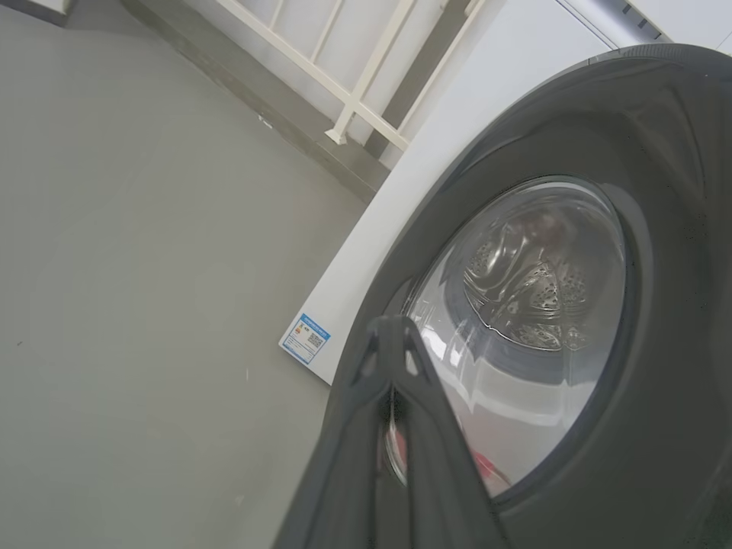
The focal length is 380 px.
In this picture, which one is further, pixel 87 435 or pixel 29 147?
pixel 29 147

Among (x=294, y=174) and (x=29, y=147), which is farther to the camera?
(x=294, y=174)

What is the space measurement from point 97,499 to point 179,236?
0.534m

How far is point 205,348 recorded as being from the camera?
726 millimetres

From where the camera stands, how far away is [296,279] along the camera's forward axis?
957 mm

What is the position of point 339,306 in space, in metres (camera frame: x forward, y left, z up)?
(0.674, 0.047, -0.059)

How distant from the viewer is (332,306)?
0.682 m

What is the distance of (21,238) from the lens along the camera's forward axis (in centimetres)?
67.8

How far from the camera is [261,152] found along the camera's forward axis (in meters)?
1.275

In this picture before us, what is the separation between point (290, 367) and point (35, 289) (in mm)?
459

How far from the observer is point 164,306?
74.3 centimetres

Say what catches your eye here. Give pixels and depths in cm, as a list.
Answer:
- white railing (361, 84): 134.5 cm
- blue label (305, 337): 74.4 cm

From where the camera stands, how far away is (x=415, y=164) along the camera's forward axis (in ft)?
1.705

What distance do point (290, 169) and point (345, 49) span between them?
1.678 feet

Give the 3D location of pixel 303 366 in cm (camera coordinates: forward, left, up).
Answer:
(80.6, 13.1, -19.6)

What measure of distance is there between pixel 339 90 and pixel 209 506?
4.345 feet

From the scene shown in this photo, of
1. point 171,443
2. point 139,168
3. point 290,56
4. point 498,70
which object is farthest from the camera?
point 290,56

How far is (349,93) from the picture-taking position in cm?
139.0
